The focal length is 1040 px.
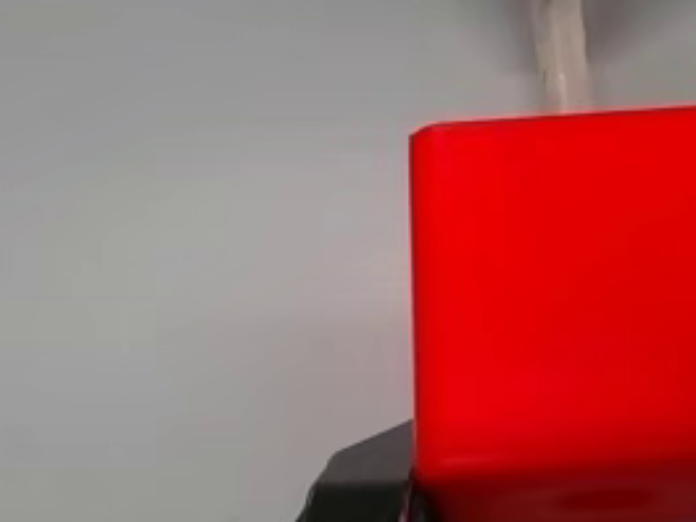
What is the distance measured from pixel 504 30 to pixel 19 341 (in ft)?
0.204

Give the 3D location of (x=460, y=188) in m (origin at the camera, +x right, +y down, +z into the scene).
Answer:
(0.009, -0.006, 0.081)

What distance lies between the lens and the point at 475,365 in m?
0.075

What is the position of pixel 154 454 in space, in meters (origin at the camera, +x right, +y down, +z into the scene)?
(-0.019, 0.019, 0.103)

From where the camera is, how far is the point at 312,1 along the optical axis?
12.4 centimetres

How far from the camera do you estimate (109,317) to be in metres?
0.110

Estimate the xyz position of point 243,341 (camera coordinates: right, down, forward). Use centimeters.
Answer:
(-1.0, 0.8, 10.7)

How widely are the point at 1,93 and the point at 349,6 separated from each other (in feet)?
0.132

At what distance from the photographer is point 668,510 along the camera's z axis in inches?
3.35

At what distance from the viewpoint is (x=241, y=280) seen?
0.110m

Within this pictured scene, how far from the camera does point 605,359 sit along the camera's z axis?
73 mm

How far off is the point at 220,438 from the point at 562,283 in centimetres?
4.2

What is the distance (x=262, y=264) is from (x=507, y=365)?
0.041 meters

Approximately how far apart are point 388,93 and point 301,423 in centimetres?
3.8

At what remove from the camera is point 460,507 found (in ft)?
0.266

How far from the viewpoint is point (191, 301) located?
10.9 centimetres

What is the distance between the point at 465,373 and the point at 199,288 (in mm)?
43

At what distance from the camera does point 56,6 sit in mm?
129
